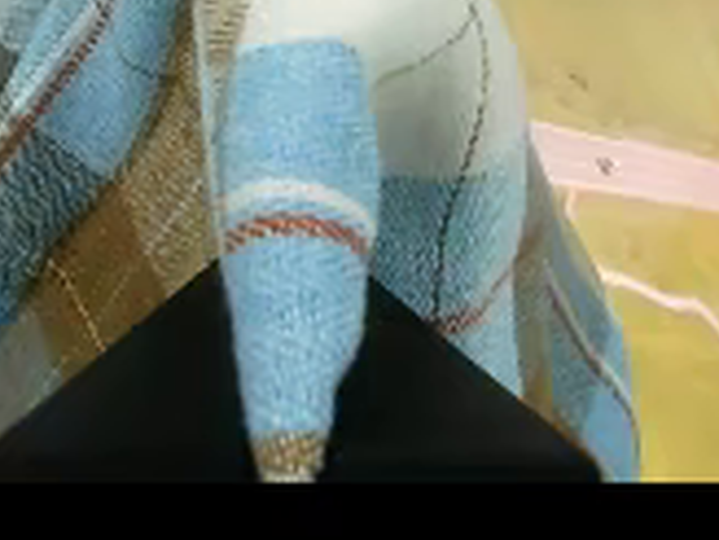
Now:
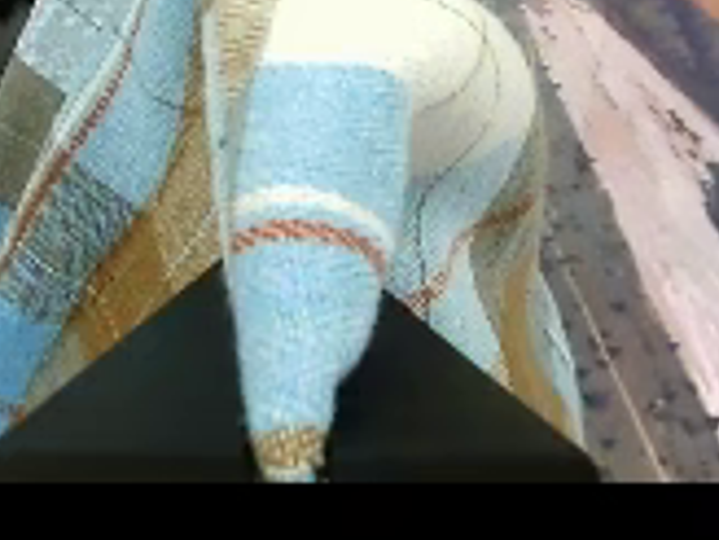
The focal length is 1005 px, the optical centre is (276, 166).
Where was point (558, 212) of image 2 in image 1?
hidden
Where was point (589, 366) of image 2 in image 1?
hidden
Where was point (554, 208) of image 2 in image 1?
hidden
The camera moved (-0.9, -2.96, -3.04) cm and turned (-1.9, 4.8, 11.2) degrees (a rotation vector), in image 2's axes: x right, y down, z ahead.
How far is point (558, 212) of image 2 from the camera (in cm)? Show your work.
Same point in image 1: hidden, so can't triangulate
Estimated depth ≈ 48.1 cm
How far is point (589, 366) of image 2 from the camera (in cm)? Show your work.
Same point in image 1: hidden, so can't triangulate
Estimated depth ≈ 42.2 cm
